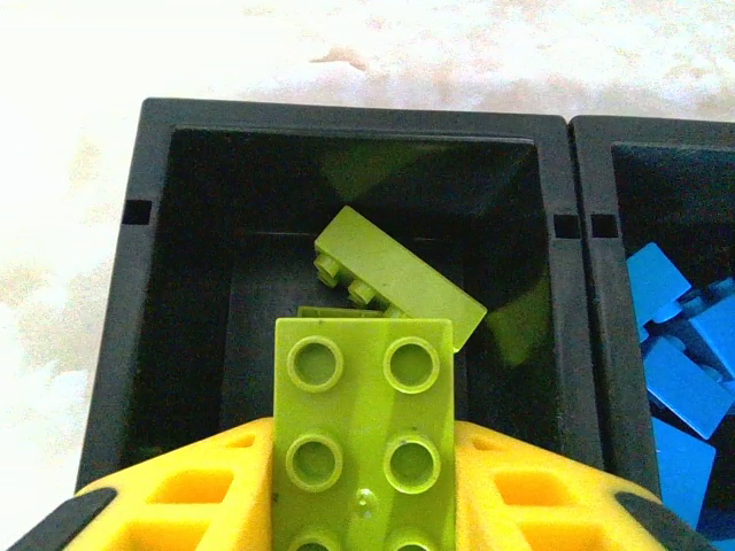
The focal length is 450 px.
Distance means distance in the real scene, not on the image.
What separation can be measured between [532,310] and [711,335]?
0.08m

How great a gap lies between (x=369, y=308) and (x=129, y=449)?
93 mm

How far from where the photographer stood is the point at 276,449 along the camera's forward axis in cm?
8.1

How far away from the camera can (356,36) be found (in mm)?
229

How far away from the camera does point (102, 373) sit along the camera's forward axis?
104 millimetres

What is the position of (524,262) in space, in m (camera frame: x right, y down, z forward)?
(0.049, -0.005, 0.134)

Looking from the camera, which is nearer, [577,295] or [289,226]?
[577,295]

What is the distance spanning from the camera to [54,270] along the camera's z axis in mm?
191

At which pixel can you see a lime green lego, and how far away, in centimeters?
[364, 414], 7.9 centimeters

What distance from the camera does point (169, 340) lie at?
0.12 metres

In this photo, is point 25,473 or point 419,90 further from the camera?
point 419,90

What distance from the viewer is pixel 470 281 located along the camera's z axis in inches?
7.31

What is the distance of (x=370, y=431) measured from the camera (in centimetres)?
7.9

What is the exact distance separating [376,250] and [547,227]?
61 mm

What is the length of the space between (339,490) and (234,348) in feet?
0.38

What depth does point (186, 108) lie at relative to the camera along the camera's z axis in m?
0.12

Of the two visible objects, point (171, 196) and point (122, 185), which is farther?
point (122, 185)

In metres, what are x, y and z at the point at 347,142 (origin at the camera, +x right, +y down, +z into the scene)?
(-0.004, -0.039, 0.128)
